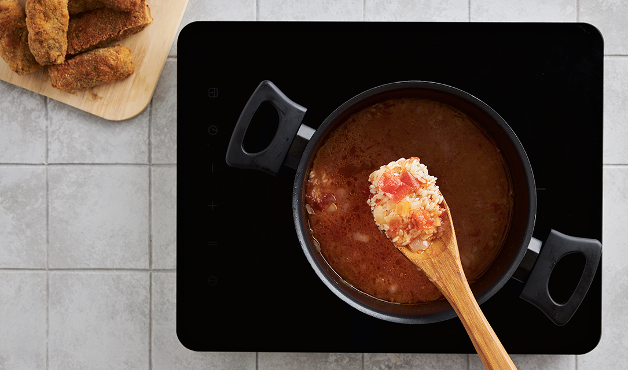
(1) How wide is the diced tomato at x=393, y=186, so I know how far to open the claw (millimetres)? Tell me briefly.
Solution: The width of the diced tomato at x=393, y=186 is 23 millimetres.
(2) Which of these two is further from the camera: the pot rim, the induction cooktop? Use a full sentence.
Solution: Seen from the camera, of the pot rim and the induction cooktop the further one is the induction cooktop.
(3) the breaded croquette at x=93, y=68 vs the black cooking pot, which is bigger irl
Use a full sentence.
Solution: Looking at the breaded croquette at x=93, y=68 and the black cooking pot, the one that is larger in reality is the black cooking pot.
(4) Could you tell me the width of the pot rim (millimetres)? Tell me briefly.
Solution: For the pot rim, the width is 183 millimetres.
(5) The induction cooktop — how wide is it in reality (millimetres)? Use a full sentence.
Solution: Side to side, the width of the induction cooktop is about 396 millimetres.
